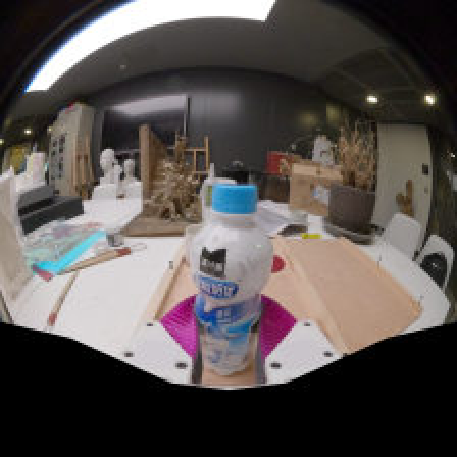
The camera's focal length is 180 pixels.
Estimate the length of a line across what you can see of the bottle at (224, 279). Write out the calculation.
True size ≈ 4.4 cm
Edges: (192, 279), (268, 279)
Size in the image = 268 - 192 = 76 px
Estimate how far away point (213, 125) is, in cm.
227.7
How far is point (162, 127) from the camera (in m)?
2.157
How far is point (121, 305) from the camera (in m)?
0.249
